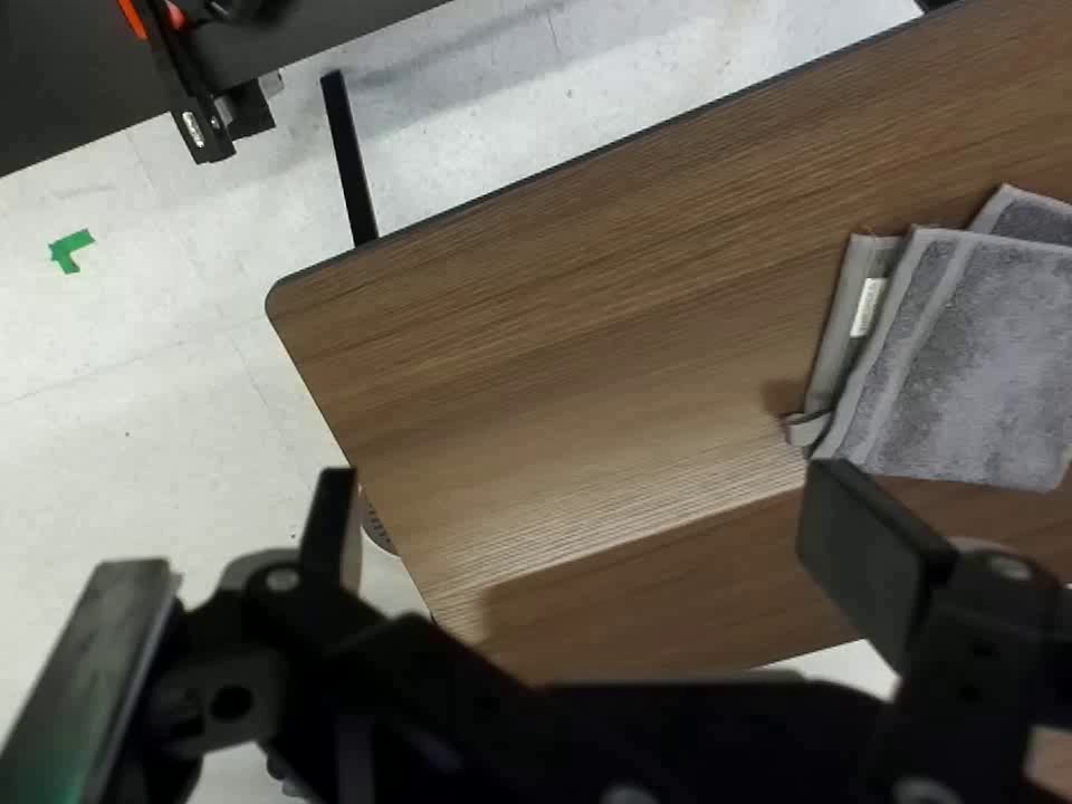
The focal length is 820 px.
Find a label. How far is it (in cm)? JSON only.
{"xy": [876, 286], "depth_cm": 53.6}
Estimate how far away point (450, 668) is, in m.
0.088
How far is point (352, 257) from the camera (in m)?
0.545
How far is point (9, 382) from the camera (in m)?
1.450
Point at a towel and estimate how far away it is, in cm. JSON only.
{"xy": [1014, 325], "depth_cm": 54.5}
